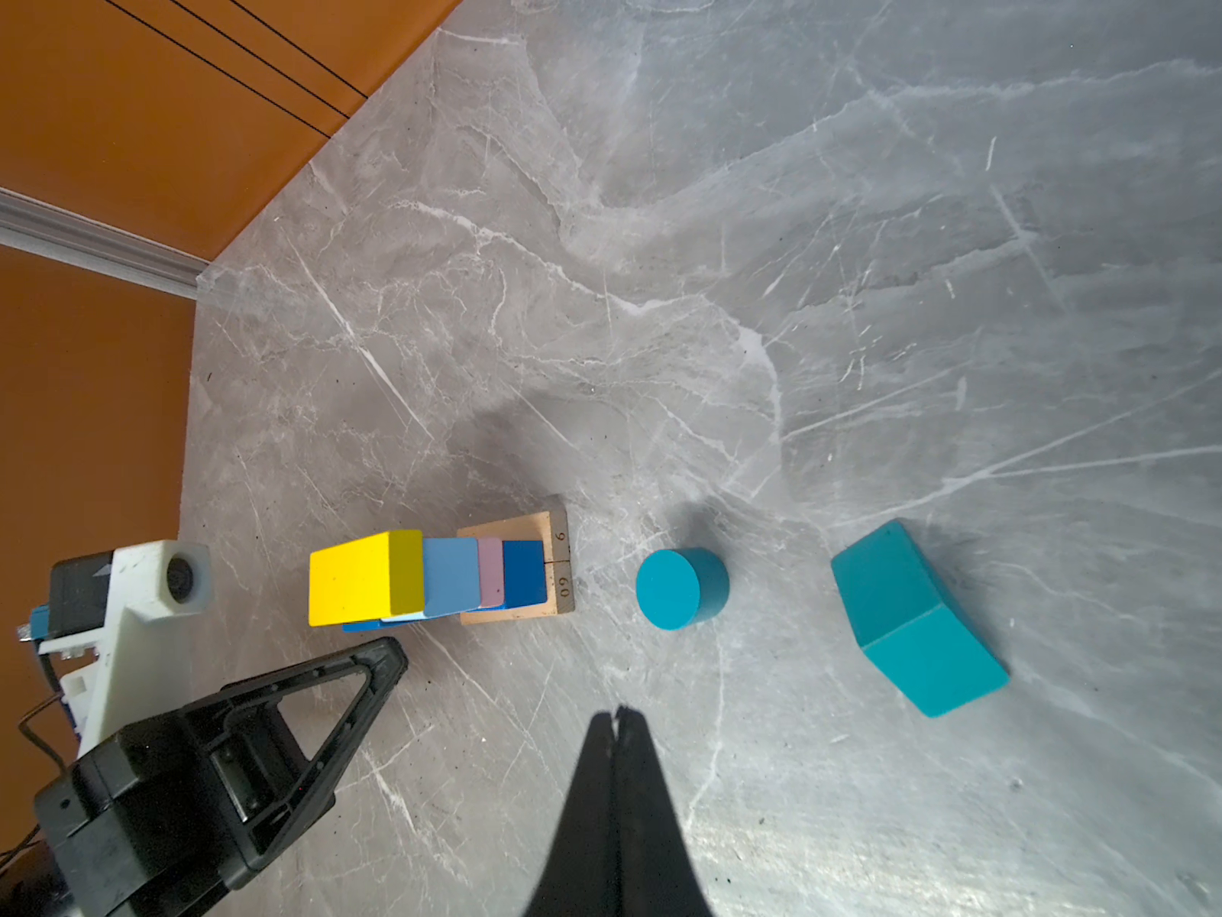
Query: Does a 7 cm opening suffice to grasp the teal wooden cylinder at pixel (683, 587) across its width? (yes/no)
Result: Yes
